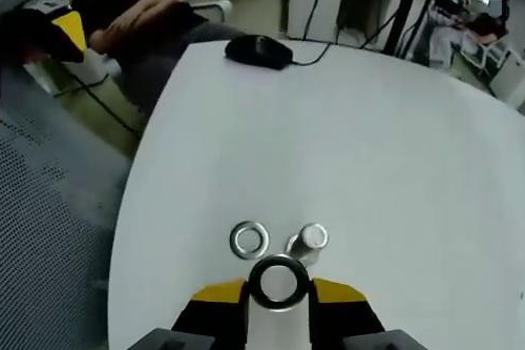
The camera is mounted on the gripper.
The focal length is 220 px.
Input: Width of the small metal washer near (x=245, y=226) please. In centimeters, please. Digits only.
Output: 3.6
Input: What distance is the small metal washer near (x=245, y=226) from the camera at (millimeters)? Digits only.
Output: 209
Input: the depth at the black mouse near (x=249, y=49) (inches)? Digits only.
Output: 11.8
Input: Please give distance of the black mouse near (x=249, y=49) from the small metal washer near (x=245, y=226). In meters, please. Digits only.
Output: 0.262
